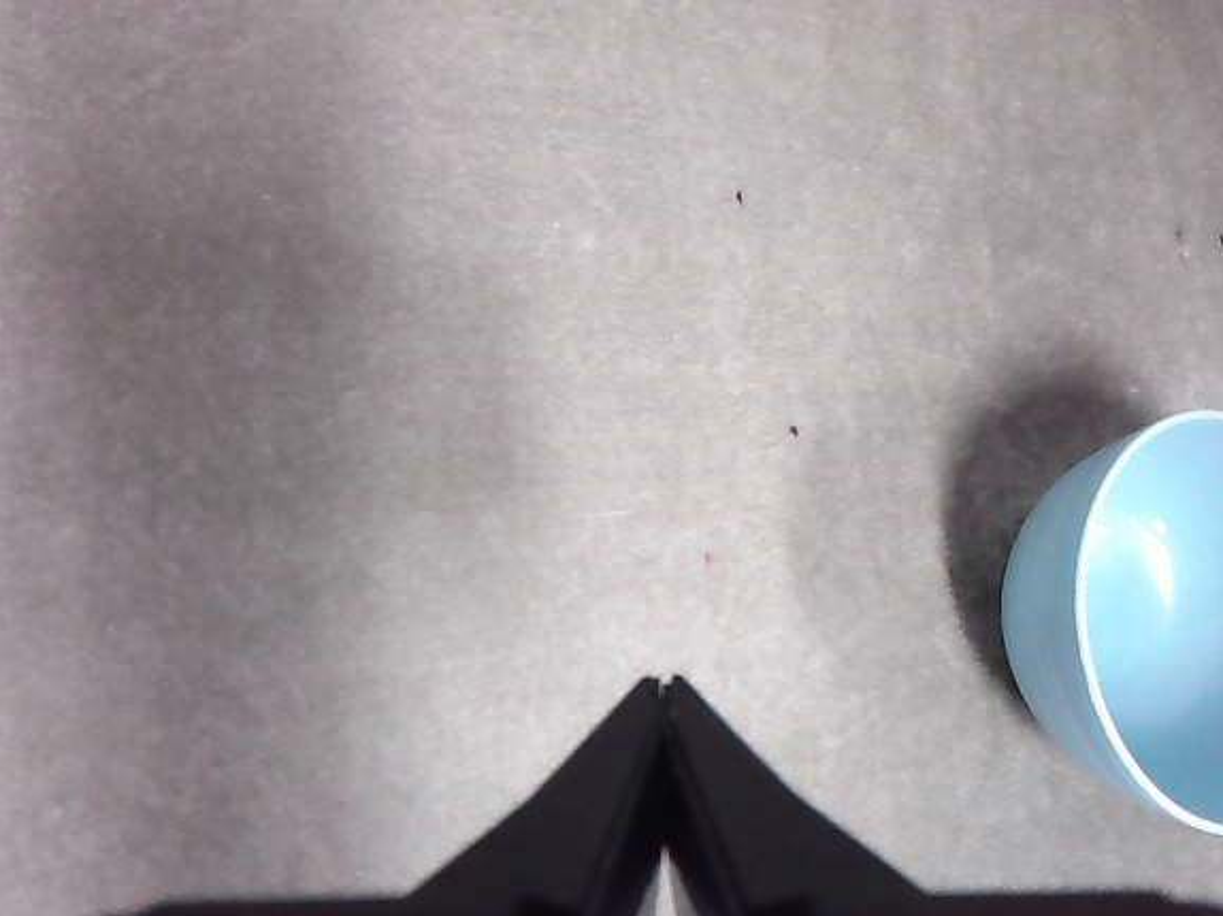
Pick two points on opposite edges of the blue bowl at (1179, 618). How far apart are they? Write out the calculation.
True size ≈ 10.7 cm
Edge pixels: (1164, 420), (1164, 812)
Apparent size = 812 - 420 = 392 px
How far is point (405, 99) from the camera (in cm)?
25.7
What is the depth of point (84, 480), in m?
0.216
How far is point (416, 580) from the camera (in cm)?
24.2
